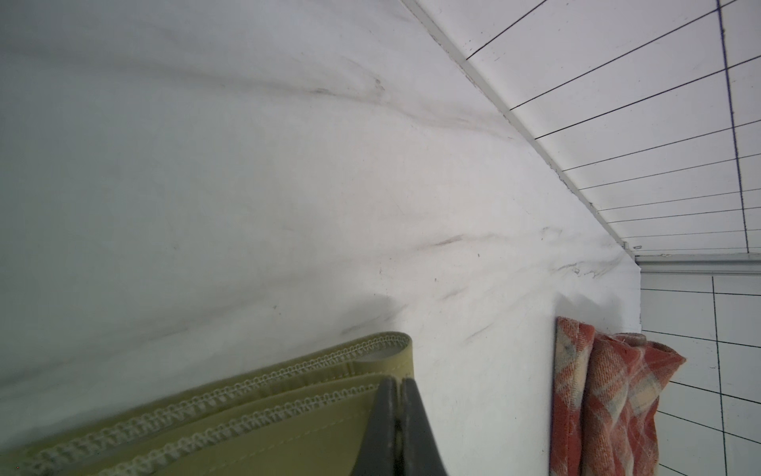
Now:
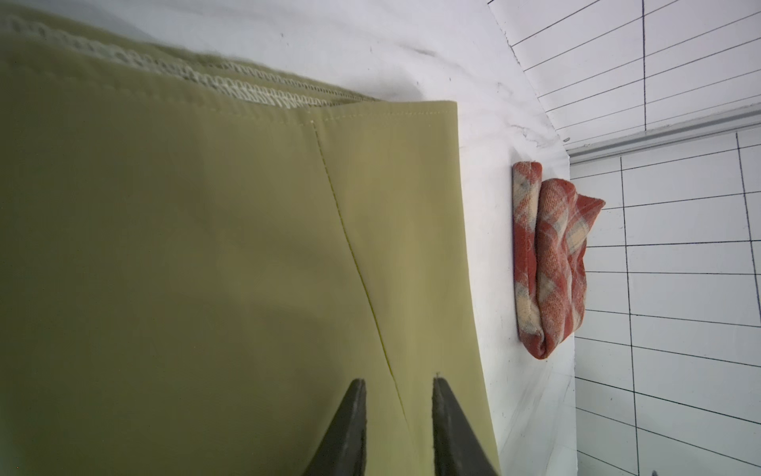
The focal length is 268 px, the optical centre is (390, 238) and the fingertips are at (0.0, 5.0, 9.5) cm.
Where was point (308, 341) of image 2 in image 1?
out of view
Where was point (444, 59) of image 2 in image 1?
[473, 236]
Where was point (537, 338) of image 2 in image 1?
out of view
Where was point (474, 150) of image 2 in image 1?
[504, 322]
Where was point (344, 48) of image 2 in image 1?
[345, 288]
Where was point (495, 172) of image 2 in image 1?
[531, 336]
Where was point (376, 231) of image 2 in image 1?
out of view
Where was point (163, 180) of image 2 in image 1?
out of view
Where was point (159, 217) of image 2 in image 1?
out of view
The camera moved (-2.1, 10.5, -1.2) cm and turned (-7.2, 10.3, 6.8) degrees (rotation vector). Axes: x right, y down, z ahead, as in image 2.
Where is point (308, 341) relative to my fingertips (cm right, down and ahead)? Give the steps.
Same point in image 1: out of view, so can't triangulate
Estimated depth: about 10.8 cm
Right of the camera: about -3.3 cm
Down from the camera: about 3.9 cm
From the fingertips = (right, down, depth) - fingertips = (-3.3, 3.9, 10.8) - (0.0, 5.0, 9.5) = (-3.3, -1.1, 1.3) cm
Between the fingers? no
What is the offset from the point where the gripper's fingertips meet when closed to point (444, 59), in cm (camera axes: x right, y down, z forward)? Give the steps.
Same point in image 1: (473, 236)
Lens distortion: small, but non-square pixels can throw off triangulation
Estimated depth: about 21.8 cm
Right of the camera: about 4.4 cm
Down from the camera: about -13.7 cm
From the fingertips = (right, down, depth) - fingertips = (4.4, -13.7, 21.8) - (0.0, 5.0, 9.5) = (4.4, -18.7, 12.3) cm
Between the fingers? no
